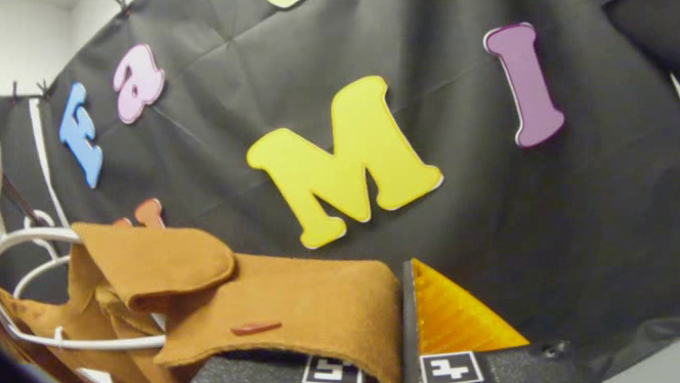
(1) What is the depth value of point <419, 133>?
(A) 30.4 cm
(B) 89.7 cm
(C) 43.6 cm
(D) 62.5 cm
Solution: (D) 62.5 cm
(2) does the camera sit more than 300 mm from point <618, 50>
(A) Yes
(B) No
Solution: (A) Yes
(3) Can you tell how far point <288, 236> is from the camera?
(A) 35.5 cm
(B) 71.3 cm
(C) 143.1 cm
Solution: (B) 71.3 cm
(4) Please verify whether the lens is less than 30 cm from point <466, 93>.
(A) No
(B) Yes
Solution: (A) No
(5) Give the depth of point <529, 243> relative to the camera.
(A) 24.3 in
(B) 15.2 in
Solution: (A) 24.3 in
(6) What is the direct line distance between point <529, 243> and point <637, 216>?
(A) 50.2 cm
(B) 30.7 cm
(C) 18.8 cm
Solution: (B) 30.7 cm
